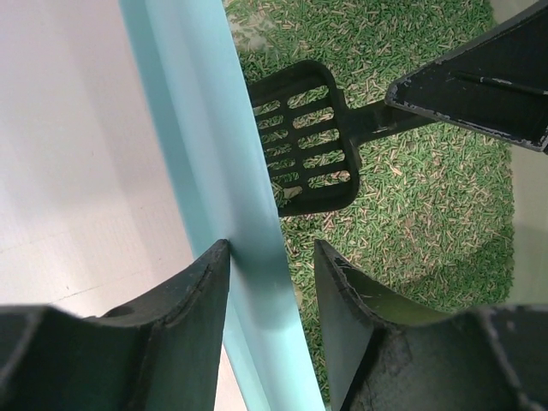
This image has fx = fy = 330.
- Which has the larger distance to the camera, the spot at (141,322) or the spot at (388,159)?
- the spot at (388,159)
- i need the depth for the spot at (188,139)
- ~165 millimeters
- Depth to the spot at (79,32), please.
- ~242 millimeters
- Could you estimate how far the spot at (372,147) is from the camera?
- ~273 millimeters
